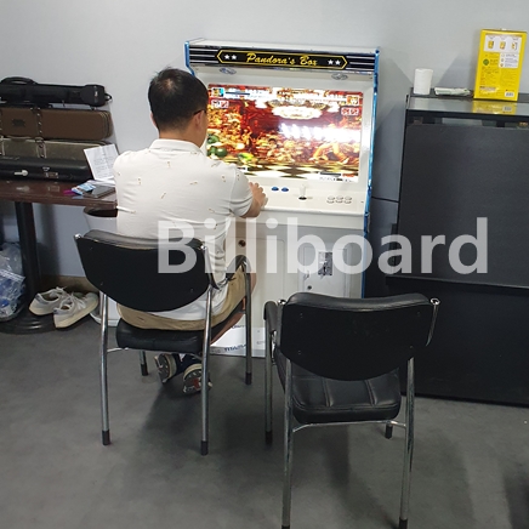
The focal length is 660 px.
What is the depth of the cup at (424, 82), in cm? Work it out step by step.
Opposite edges: (422, 68), (422, 95)
Physical span ≈ 11.4 cm
Span in pixels = 95 − 68 = 27 px
Distance from the camera = focal length × physical span / span in pixels = 660 × 11.4 / 27 = 278.7 cm
